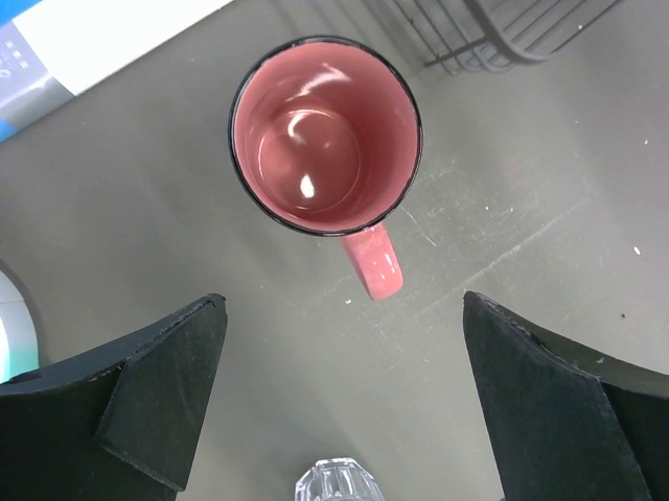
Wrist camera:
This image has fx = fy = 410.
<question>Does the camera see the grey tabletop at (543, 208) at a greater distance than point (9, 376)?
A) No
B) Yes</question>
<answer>B</answer>
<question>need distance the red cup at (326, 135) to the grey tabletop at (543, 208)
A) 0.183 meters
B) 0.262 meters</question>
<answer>A</answer>
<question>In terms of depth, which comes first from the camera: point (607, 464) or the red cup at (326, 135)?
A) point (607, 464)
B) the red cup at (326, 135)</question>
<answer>A</answer>
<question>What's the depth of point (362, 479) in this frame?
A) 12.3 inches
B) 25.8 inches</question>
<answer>A</answer>
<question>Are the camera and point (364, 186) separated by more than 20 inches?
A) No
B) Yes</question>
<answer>A</answer>
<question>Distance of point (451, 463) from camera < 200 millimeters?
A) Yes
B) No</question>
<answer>B</answer>
